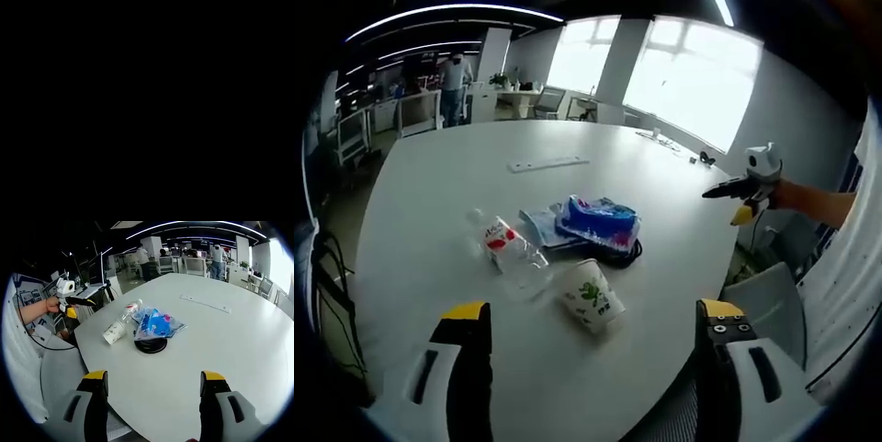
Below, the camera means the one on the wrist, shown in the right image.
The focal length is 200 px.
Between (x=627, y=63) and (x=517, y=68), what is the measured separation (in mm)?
4007

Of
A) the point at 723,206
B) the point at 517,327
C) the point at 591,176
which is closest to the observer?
the point at 517,327

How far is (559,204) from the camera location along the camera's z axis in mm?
411

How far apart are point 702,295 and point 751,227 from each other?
7.376 feet

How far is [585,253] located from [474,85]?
4406 mm

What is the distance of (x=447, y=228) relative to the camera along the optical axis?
284 mm

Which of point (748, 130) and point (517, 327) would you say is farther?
point (748, 130)

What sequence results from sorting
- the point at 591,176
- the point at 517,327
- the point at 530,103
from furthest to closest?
the point at 530,103 > the point at 591,176 > the point at 517,327

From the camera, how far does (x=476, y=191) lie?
384mm

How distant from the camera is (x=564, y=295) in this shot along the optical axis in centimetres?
22.6

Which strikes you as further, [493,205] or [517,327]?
[493,205]

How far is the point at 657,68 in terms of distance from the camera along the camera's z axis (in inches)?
80.72

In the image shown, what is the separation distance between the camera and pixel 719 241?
1.656ft

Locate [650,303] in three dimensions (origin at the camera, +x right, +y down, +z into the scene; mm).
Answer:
(95, 139, 290)

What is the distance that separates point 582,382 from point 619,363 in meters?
0.054

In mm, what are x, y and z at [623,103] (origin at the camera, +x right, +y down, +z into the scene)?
(466, -1793, 2615)

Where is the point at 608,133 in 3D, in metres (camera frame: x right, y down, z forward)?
(0.096, -0.537, 1.144)

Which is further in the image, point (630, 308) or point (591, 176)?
point (591, 176)

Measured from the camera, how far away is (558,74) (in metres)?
3.366

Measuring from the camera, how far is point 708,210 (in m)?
0.664

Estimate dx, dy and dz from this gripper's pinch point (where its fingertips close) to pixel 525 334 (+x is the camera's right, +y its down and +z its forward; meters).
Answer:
(-0.084, 0.095, 0.078)

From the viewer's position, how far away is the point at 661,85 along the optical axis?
2.141m

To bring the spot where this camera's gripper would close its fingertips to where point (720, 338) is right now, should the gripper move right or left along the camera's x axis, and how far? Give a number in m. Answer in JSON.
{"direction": "right", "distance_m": 0.060}

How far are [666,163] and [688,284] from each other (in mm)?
798

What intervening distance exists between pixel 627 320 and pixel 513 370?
0.575ft

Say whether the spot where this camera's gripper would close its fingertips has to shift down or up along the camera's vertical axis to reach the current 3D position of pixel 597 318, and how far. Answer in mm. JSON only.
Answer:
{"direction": "down", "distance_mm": 66}

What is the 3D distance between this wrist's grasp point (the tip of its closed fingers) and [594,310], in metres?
0.103
